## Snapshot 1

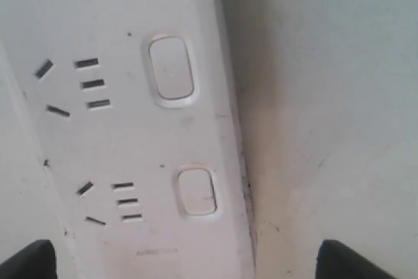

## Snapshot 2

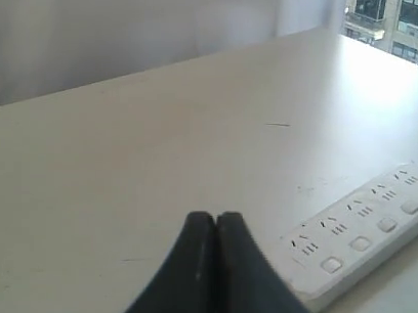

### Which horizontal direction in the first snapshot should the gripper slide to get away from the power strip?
right

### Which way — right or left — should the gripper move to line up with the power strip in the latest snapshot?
right

